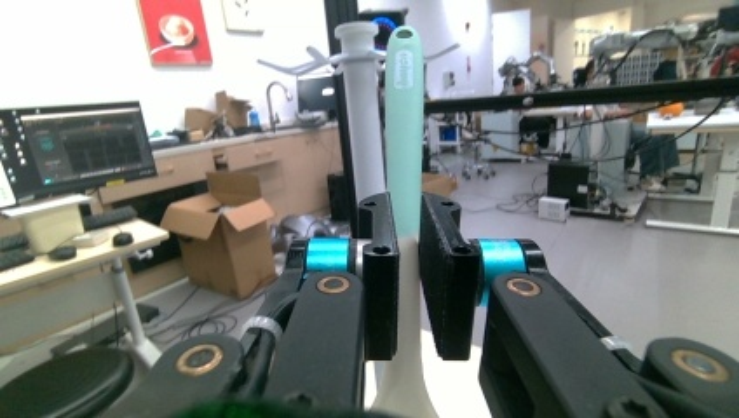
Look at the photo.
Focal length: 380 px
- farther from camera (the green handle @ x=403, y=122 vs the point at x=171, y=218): the point at x=171, y=218
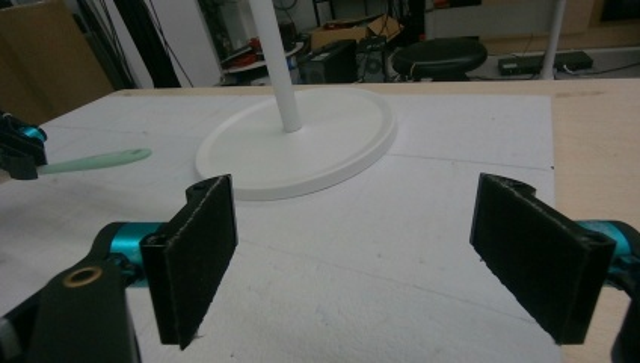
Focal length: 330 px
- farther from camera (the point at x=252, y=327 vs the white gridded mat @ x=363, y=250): the white gridded mat @ x=363, y=250
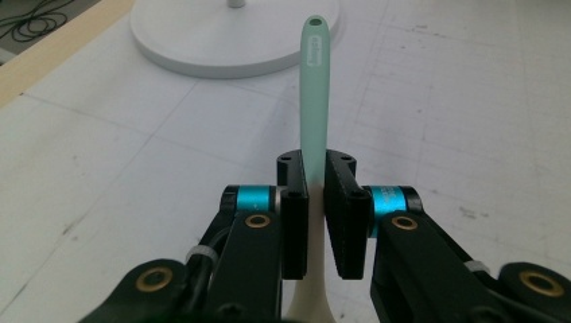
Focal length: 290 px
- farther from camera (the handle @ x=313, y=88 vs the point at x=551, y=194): the point at x=551, y=194
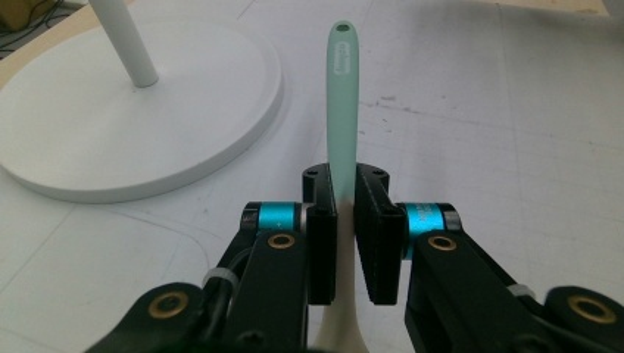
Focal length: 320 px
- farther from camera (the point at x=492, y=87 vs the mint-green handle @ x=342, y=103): the point at x=492, y=87
